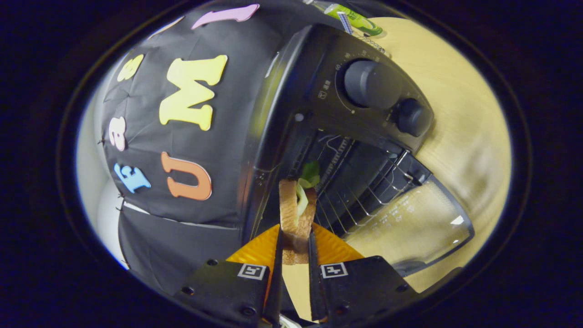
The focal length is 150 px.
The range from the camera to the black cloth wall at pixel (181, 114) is 43.1 cm.
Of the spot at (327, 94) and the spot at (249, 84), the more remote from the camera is the spot at (249, 84).
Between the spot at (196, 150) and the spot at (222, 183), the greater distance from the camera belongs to the spot at (222, 183).
